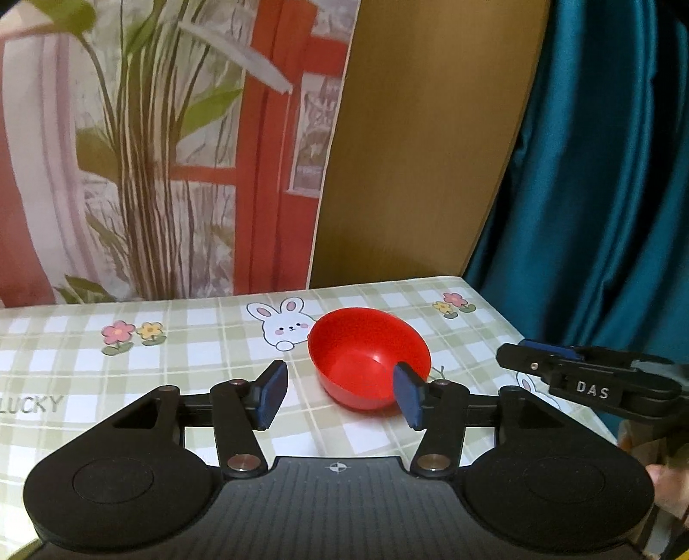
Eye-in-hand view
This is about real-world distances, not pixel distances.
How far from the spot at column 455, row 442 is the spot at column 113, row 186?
14.9 inches.
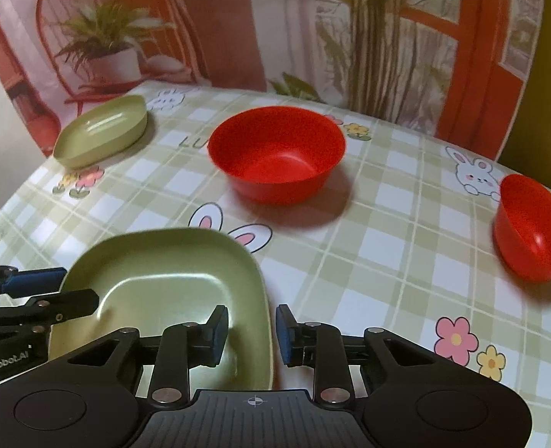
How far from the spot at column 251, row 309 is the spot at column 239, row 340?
0.8 inches.
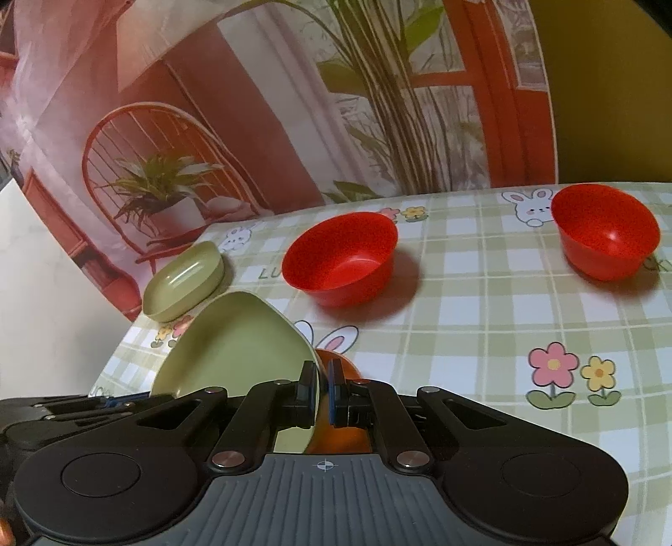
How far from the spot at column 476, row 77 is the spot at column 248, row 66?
12.0 inches.
